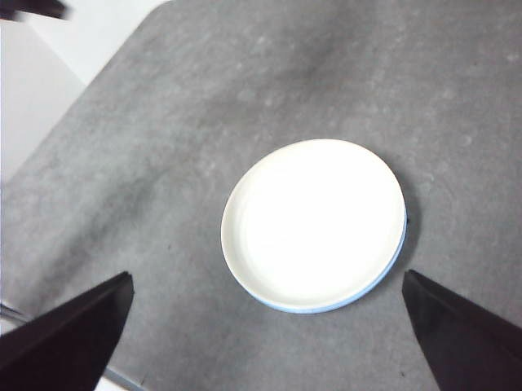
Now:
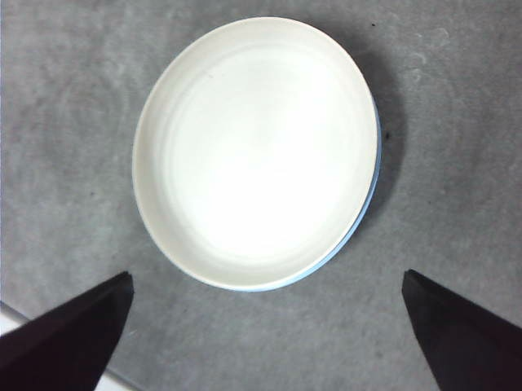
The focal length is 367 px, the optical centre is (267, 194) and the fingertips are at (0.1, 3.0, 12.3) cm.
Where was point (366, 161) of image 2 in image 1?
[395, 231]
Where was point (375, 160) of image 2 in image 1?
[402, 228]
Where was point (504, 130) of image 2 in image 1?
[486, 222]
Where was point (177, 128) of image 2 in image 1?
[254, 202]
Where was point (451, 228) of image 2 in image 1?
[454, 282]
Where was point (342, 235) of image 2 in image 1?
[373, 278]
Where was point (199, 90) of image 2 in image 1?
[276, 179]
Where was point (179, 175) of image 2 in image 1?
[250, 234]
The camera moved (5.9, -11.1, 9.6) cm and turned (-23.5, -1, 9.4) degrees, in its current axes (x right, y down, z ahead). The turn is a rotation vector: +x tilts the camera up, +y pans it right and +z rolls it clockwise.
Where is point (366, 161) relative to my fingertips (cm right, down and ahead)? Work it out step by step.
Same point in image 1: (395, 231)
Lens distortion: small
With the camera's turn undone = (395, 231) rotated by (23.5, 1, -9.4) degrees = (401, 53)
Disparity in y = 53 − 161 = -108 px
Pixels from centre = 53 − 194 = -141 px
Depth = (focal length × move down − pixels from centre × move ahead) / disparity = (367 × (-11.1) − (-141) × 9.6) / (-108) = (-4073.7 − (-1353.6)) / (-108) = -2720.1 / (-108) = 25.2 cm
Right of the camera = (x − centre x) × depth / focal length = (366 − 267) × 25.2 / 367 = 6.8 cm
Down from the camera = (y − centre y) × depth / focal length = (161 − 194) × 25.2 / 367 = -2.3 cm
Offset = (right, down, depth) − fingertips = (6.8, -2.3, 25.2) − (0.1, 3.0, 12.3) = (6.7, -5.3, 12.9) cm
Would the fingertips close on that exact spot? no
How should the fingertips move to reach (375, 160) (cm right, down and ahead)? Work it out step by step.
Same point in image 1: (402, 228)
Lens distortion: small
With the camera's turn undone = (402, 228) rotated by (23.5, 1, -9.4) degrees = (409, 48)
Disparity in y = 48 − 160 = -112 px
Pixels from centre = 48 − 194 = -146 px
Depth = (focal length × move down − pixels from centre × move ahead) / disparity = (367 × (-11.1) − (-146) × 9.6) / (-112) = (-4073.7 − (-1401.6)) / (-112) = -2672.1 / (-112) = 23.9 cm
Right of the camera = (x − centre x) × depth / focal length = (375 − 267) × 23.9 / 367 = 7.0 cm
Down from the camera = (y − centre y) × depth / focal length = (160 − 194) × 23.9 / 367 = -2.2 cm
Offset = (right, down, depth) − fingertips = (7.0, -2.2, 23.9) − (0.1, 3.0, 12.3) = (6.9, -5.2, 11.6) cm
Would the fingertips close on that exact spot? no
